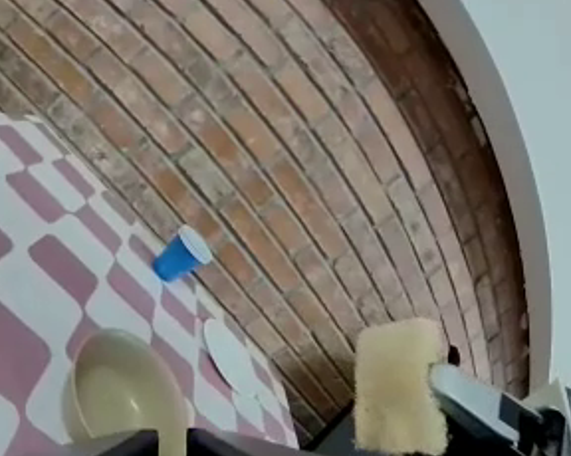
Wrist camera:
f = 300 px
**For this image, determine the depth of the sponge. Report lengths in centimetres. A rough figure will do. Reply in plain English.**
Roughly 19 centimetres.

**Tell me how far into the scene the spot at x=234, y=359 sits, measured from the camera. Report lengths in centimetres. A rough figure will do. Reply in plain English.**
The spot at x=234, y=359 sits about 51 centimetres away.

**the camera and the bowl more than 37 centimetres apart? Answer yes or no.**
no

